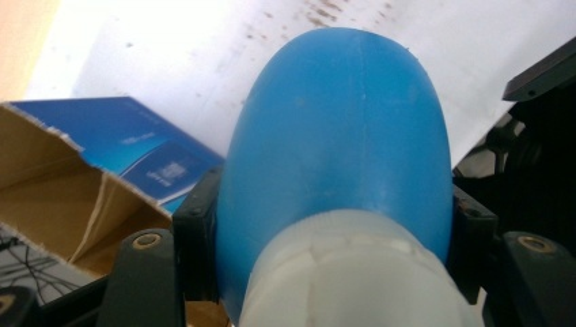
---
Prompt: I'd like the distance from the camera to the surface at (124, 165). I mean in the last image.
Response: The camera is 0.25m from the surface at (124, 165).

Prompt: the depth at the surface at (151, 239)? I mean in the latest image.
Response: About 0.07m from the camera.

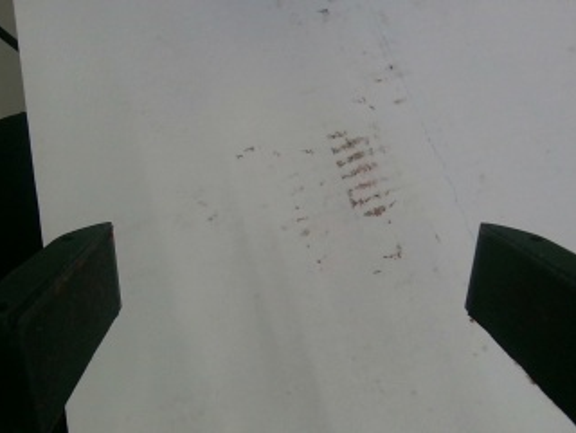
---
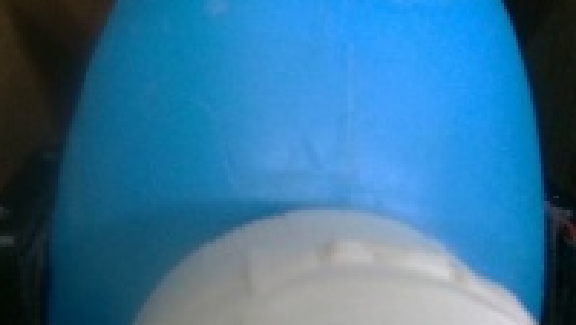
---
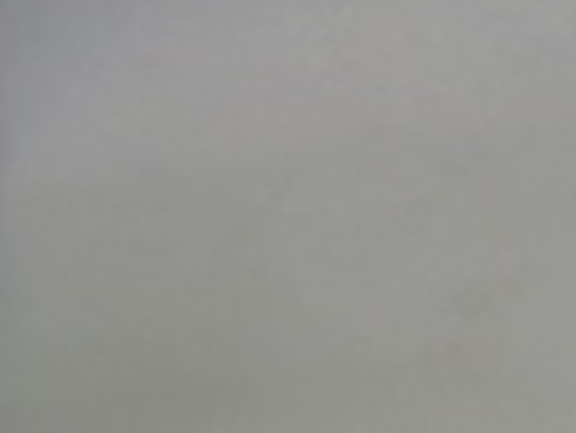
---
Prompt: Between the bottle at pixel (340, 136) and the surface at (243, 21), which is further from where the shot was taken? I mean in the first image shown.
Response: The farther one is the surface at (243, 21).

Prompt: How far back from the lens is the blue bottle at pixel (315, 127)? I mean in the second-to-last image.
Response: Approximately 0.06m.

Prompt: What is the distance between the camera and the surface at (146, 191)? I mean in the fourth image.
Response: It's 0.27m away.

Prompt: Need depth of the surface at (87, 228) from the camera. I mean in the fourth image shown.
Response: Depth: 0.27m.

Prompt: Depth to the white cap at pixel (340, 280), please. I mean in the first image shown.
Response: Close to 0.05m.

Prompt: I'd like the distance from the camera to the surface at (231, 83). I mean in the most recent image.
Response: That's 0.26m.

